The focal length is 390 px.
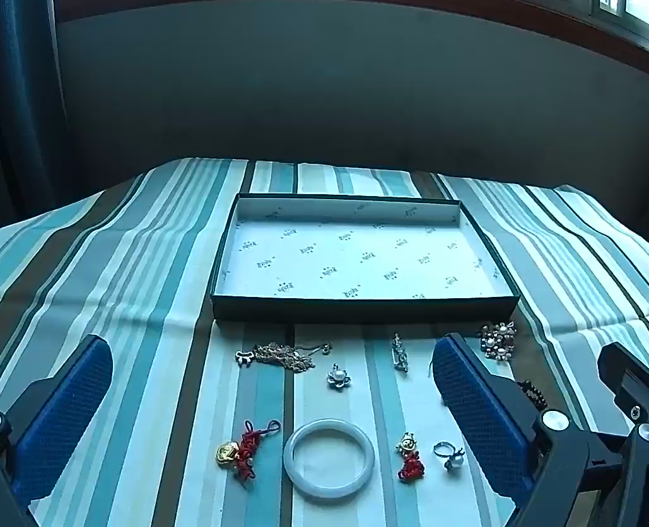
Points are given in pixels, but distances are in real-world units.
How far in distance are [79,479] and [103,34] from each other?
0.95 meters

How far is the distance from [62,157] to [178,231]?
57.7cm

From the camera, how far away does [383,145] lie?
3.118 feet

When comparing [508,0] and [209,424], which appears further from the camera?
[508,0]

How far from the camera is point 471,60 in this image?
0.82 metres

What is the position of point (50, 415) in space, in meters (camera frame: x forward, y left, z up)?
(0.068, 0.061, -0.037)

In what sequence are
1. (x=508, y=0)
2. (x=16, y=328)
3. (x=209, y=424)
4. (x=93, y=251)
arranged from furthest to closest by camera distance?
(x=508, y=0) > (x=93, y=251) > (x=16, y=328) > (x=209, y=424)

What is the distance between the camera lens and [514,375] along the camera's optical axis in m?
0.35

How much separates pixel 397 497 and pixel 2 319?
1.452 feet

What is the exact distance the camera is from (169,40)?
754mm

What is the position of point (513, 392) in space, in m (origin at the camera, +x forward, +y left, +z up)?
(0.087, -0.049, -0.033)

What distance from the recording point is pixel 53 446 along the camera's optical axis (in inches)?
2.63

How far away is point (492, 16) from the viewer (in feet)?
2.45

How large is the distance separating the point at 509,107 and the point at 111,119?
1.06 metres

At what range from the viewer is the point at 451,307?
0.39 m

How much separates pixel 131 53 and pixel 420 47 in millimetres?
705

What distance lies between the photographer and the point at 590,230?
0.62 m

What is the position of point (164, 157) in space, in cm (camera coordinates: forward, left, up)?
(93.6, 41.9, 27.9)

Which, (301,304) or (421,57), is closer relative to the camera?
(301,304)

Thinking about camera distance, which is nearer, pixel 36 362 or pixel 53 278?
pixel 36 362

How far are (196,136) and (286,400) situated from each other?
0.79 meters

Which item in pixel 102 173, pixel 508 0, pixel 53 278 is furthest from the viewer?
pixel 102 173

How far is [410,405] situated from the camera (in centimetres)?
32.4
